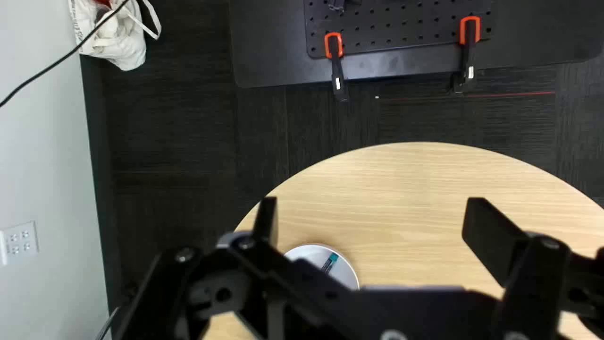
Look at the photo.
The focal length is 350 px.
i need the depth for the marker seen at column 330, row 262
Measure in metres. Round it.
~0.69 metres

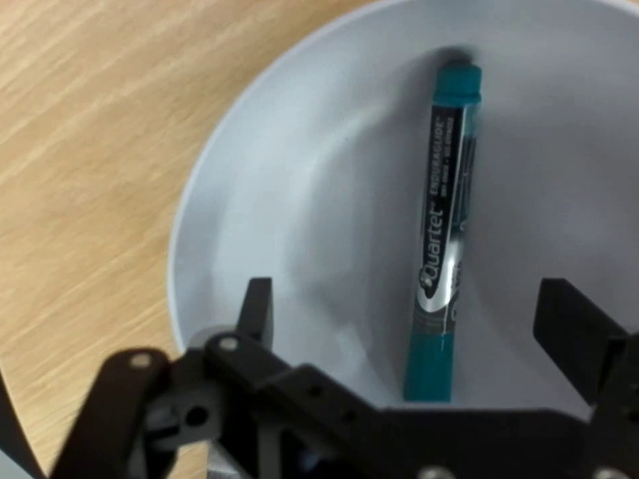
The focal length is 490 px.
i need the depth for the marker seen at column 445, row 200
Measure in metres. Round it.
~0.18 metres

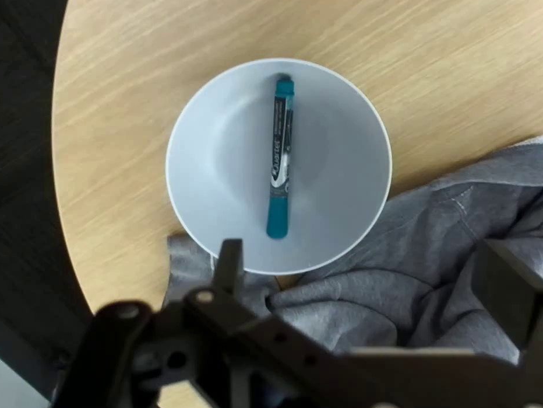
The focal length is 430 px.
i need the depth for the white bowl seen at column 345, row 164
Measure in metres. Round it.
~0.37 metres

